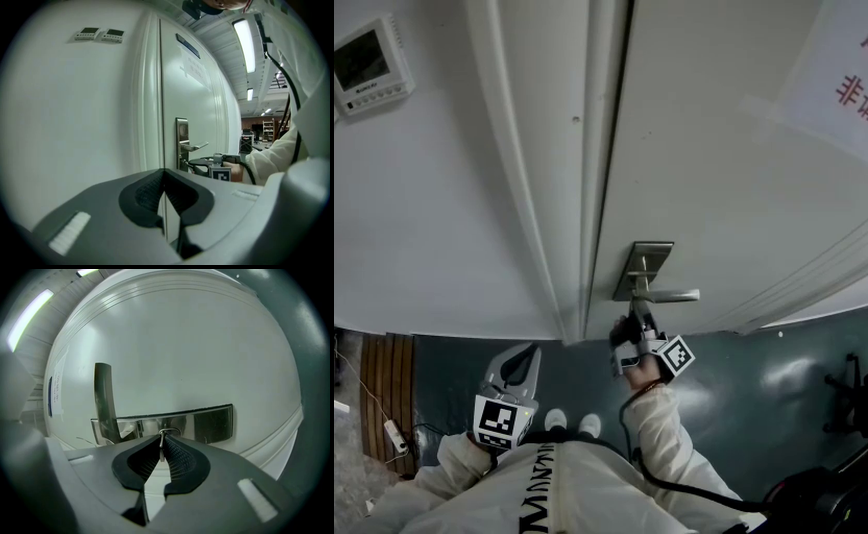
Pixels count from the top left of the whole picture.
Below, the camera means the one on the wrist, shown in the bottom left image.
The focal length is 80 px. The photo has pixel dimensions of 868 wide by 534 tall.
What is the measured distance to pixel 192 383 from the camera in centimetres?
11.9

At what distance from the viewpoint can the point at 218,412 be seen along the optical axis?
116 millimetres

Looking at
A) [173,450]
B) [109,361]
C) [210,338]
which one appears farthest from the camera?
[109,361]

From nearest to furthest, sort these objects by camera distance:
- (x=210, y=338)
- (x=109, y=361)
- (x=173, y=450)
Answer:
(x=173, y=450), (x=210, y=338), (x=109, y=361)

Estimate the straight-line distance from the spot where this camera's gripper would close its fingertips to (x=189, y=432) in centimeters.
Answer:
5.5

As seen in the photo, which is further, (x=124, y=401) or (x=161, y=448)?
(x=124, y=401)

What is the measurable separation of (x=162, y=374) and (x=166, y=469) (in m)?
0.18

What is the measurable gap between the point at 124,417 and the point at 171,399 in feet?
0.30

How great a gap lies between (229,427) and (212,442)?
0.04m

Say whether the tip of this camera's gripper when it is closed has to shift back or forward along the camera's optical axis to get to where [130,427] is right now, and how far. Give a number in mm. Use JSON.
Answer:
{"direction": "forward", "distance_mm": 27}

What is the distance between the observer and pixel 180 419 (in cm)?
12.1

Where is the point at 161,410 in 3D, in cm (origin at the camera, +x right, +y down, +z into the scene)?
(-0.6, 1.7, 12.4)

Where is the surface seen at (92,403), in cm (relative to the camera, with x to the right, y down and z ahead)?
(-16.3, 0.9, 13.9)

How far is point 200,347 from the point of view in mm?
116

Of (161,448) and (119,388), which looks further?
(119,388)

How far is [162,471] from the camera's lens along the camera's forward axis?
0.13m

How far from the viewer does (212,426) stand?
0.12 metres

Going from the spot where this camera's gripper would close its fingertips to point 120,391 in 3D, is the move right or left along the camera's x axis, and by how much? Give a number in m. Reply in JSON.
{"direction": "left", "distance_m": 0.073}

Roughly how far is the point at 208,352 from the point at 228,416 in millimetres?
120

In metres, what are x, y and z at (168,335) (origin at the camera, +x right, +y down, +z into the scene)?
(0.008, -0.120, 0.121)

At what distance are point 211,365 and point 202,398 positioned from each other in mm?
59

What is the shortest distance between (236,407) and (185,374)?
0.11 metres

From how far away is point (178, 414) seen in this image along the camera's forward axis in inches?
4.82

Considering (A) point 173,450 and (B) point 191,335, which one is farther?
(B) point 191,335

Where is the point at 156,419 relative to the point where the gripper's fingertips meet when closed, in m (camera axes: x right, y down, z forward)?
(-0.006, -0.020, 0.020)

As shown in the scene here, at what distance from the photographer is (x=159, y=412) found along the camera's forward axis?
0.409 ft

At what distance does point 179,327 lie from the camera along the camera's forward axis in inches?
4.67
